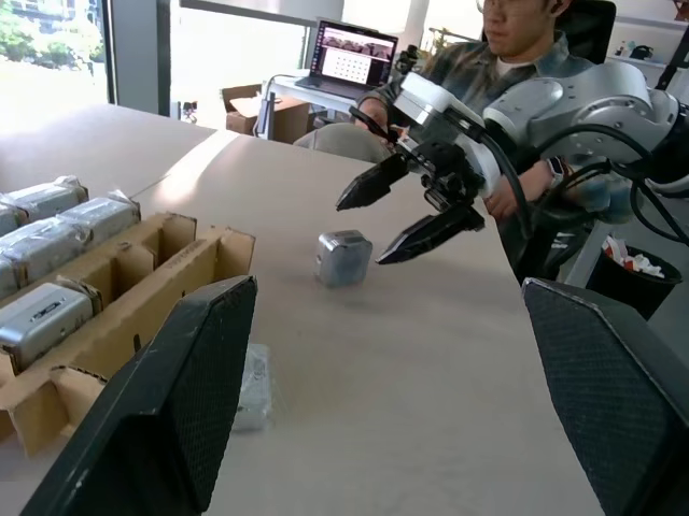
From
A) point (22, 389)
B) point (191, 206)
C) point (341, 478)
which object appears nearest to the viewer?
point (22, 389)

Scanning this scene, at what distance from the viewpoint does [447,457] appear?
0.218m

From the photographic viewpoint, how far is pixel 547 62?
901mm

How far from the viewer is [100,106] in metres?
0.643

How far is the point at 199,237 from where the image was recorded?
11.57 inches

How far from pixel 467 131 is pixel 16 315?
0.287 metres

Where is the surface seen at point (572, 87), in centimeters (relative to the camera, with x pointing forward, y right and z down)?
(32.0, 17.4, -13.3)

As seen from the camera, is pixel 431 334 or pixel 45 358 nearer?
pixel 45 358

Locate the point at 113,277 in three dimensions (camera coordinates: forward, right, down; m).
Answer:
(0.252, -0.138, 0.010)

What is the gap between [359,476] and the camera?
0.201 metres

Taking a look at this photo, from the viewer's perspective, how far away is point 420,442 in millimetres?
223

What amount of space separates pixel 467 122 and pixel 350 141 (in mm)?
460

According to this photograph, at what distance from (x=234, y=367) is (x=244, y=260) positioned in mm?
210

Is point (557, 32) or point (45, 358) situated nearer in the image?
point (45, 358)

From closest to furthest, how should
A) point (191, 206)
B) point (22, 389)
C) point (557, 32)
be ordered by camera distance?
point (22, 389)
point (191, 206)
point (557, 32)

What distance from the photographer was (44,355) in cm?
18.9

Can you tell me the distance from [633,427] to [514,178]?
0.254 meters

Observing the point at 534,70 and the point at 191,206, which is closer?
the point at 191,206

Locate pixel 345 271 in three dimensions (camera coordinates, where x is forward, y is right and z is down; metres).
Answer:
(0.331, 0.001, 0.008)

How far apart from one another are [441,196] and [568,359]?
25.6 centimetres

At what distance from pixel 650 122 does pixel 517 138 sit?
8.9 cm

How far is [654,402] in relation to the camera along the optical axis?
60 mm

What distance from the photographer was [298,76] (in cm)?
150.5
